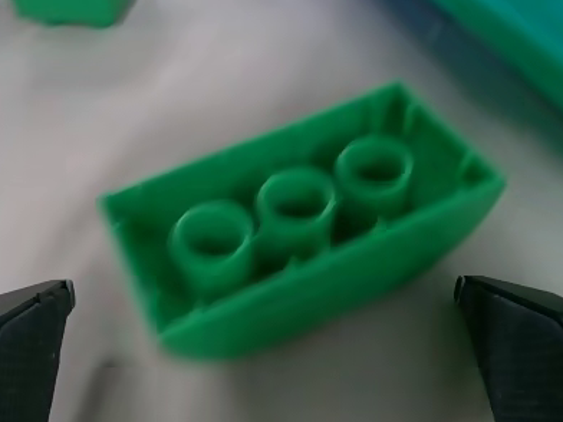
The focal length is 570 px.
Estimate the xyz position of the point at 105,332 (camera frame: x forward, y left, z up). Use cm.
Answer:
(10.3, 3.3, -2.3)

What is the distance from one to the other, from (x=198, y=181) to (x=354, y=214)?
0.027 metres

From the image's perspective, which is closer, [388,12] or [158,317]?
[158,317]

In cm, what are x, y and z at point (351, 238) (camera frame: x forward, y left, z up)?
(10.4, -1.2, -0.5)

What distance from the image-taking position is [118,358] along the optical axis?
0.100 metres

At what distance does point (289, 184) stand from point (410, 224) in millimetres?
22

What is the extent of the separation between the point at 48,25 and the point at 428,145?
12.0 centimetres

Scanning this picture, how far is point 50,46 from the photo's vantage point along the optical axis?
158mm

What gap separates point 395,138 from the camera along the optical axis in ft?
0.358

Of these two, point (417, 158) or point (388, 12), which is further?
point (388, 12)

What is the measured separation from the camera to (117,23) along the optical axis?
16.3cm

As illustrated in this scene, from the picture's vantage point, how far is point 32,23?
0.543 feet

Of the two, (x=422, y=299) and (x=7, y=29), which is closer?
(x=422, y=299)

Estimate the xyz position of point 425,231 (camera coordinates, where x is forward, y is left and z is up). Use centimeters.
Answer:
(9.2, -2.3, -0.3)

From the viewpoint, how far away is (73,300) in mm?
102

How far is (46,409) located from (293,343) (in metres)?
0.043

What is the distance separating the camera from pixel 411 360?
0.323ft

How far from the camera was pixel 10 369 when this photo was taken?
7.0 cm

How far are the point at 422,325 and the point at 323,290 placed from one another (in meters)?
0.023

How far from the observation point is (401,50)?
14.6 cm

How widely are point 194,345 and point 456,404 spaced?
0.044 meters
